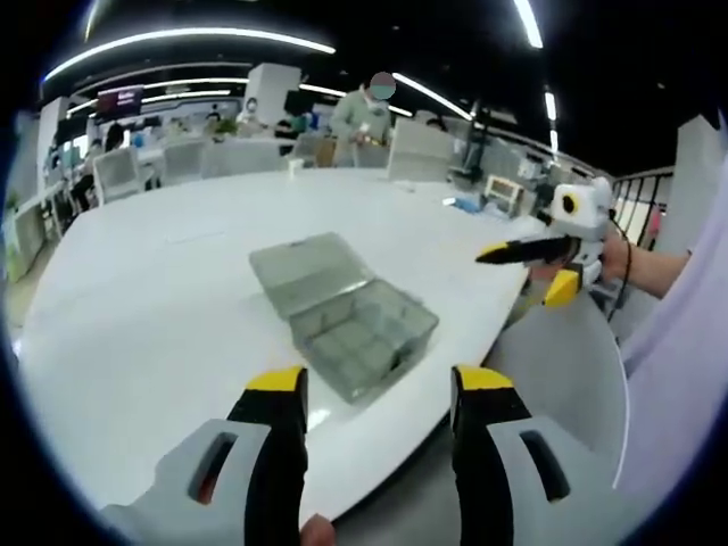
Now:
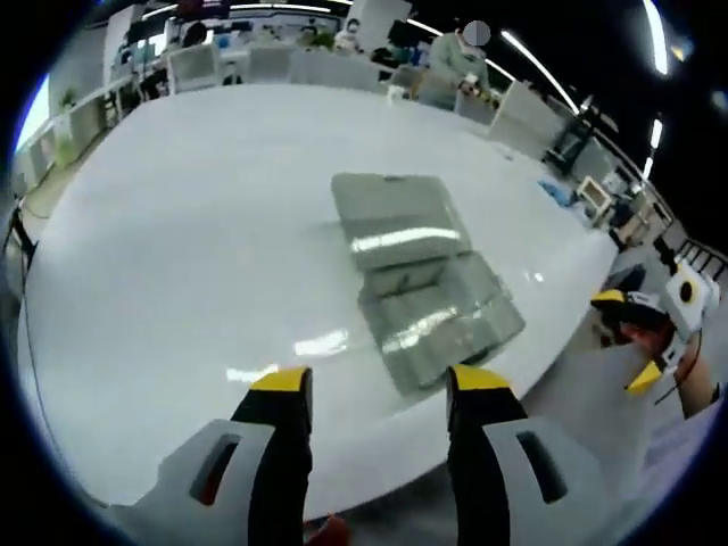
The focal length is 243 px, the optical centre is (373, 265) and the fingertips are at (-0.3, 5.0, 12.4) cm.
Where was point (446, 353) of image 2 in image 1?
[378, 364]
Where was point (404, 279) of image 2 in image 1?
[323, 317]
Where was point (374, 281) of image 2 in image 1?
[300, 325]
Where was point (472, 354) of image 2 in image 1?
[396, 354]
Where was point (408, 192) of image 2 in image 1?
[312, 250]
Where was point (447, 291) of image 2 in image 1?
[365, 317]
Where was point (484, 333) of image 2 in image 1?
[406, 338]
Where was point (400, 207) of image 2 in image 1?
[309, 263]
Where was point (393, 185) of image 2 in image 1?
[297, 249]
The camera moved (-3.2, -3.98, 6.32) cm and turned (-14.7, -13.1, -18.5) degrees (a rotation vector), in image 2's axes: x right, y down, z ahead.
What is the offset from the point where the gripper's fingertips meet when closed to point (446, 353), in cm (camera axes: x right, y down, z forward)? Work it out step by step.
Same point in image 1: (378, 364)
Lens distortion: small
With the camera's turn undone = (378, 364) rotated by (14.7, 13.1, 18.5) degrees = (411, 304)
Shift in y = 304 - 353 = -49 px
Pixels from centre = 304 - 265 = 39 px
Depth = (focal length × move down - pixels from centre × move ahead) / shift = (243 × (-3.98) - 39 × 6.32) / (-49) = (-967.14 - 246.48) / (-49) = -1213.62 / (-49) = 24.8 cm
Right of the camera ≈ 8.0 cm
Down from the camera ≈ 9.7 cm
From the fingertips = (right, down, depth) - fingertips = (8.0, 9.7, 24.8) - (-0.3, 5.0, 12.4) = (8.3, 4.7, 12.4) cm
Would closing now pinch that exact spot? no
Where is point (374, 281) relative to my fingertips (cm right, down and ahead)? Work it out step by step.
Same point in image 1: (300, 325)
Lens distortion: small
With the camera's turn undone = (300, 325) rotated by (14.7, 13.1, 18.5) degrees = (353, 245)
Shift in y = 245 - 281 = -36 px
Pixels from centre = 245 - 265 = -20 px
Depth = (focal length × move down - pixels from centre × move ahead) / shift = (243 × (-3.98) - (-20) × 6.32) / (-36) = (-967.14 - (-126.4)) / (-36) = -840.74 / (-36) = 23.4 cm
Right of the camera = (x - centre x) × depth / focal length = (374 - 373) × 23.4 / 243 = 0.1 cm
Down from the camera = (y - centre y) × depth / focal length = (281 - 265) × 23.4 / 243 = 1.5 cm
From the fingertips = (right, down, depth) - fingertips = (0.1, 1.5, 23.4) - (-0.3, 5.0, 12.4) = (0.4, -3.5, 11.0) cm
Would closing now pinch that exact spot? no
